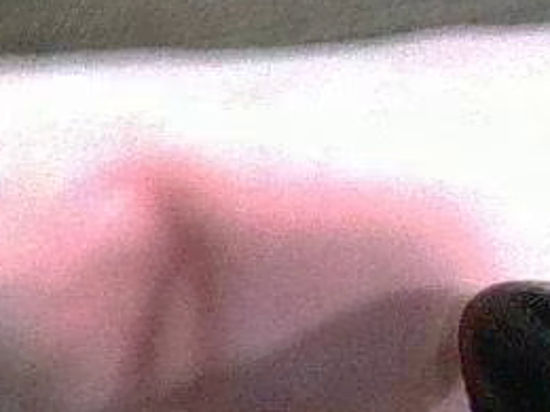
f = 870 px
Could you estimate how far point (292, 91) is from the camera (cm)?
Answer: Roughly 11.5cm from the viewpoint.
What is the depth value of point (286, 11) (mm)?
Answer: I'd estimate 119mm.
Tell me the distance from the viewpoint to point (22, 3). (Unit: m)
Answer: Maybe 0.105m.
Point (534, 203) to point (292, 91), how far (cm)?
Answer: About 3.3cm, straight-line.
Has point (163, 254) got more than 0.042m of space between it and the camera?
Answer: Yep
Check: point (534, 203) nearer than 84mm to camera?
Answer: Nope
